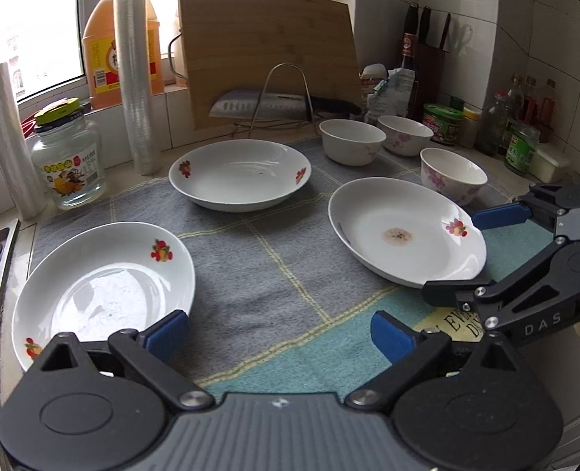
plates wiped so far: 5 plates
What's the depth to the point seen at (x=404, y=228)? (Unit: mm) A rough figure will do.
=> 323
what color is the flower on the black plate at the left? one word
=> White
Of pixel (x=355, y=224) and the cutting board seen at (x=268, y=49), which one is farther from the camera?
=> cutting board seen at (x=268, y=49)
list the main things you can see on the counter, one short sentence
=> There are white plates, small bowls, a glass jar, a wooden board, a large knife, some tins and bottles, and a cloth.
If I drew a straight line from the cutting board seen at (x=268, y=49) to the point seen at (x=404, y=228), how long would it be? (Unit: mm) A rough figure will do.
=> 370
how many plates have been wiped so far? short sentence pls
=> 5 plates have been wiped so far.
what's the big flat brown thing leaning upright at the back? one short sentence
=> It's a wooden cutting board.
